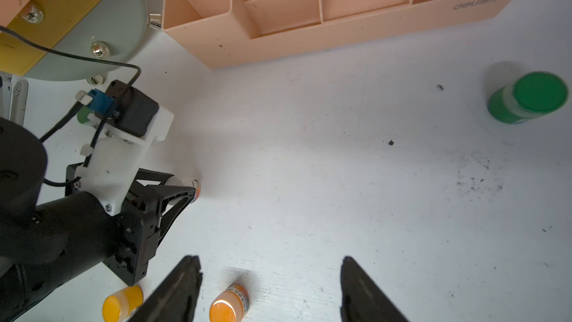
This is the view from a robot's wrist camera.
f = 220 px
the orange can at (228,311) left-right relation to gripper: left
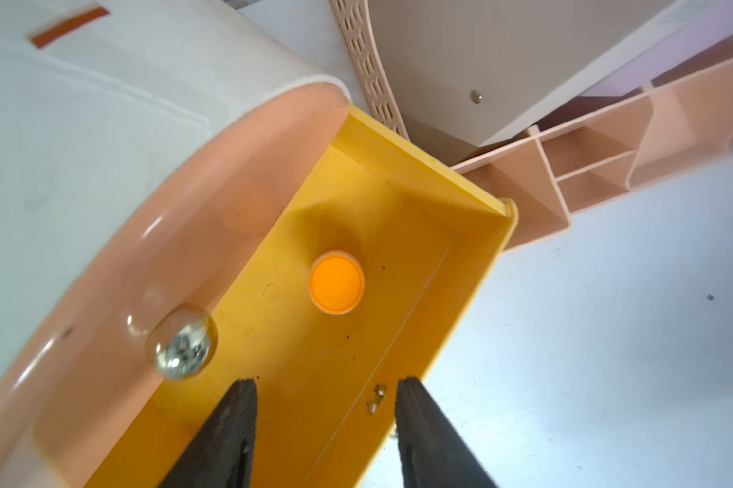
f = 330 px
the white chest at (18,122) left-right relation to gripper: left
